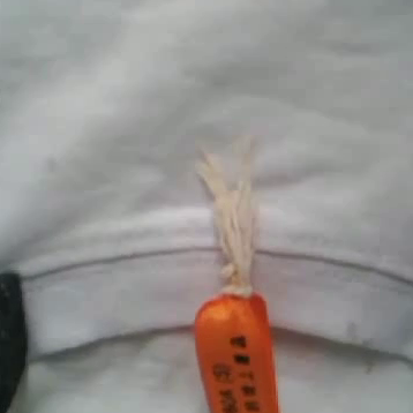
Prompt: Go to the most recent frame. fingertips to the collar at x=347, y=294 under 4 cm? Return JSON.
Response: {"result": true}

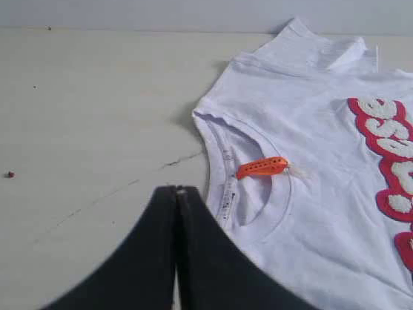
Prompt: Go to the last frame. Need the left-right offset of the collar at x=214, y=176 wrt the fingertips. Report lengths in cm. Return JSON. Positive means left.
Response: {"left_cm": -4}

